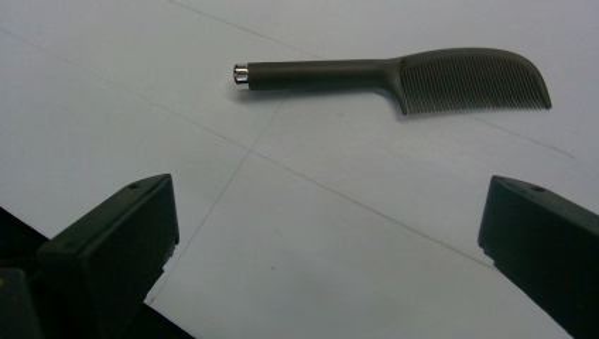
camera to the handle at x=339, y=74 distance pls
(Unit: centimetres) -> 21.1 centimetres
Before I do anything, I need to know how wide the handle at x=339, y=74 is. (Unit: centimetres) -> 1.8 centimetres
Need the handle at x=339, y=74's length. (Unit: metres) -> 0.104 metres
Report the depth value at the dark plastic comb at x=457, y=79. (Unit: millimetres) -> 215 millimetres
